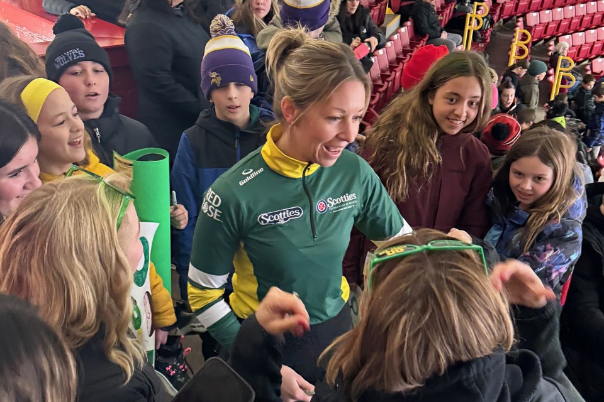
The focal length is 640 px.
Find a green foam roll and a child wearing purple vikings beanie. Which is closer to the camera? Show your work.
Green foam roll: at (151, 200), depth ≈ 142.0 cm
Child wearing purple vikings beanie: at (216, 130), depth ≈ 174.1 cm
Depths: 142.0 < 174.1
Closer: green foam roll
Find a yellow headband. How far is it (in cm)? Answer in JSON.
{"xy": [37, 96], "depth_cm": 134.5}
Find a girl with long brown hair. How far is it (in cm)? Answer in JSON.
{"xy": [434, 151], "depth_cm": 167.4}
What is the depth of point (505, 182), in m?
1.762
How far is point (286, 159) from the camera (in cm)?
129.4
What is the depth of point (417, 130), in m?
1.692
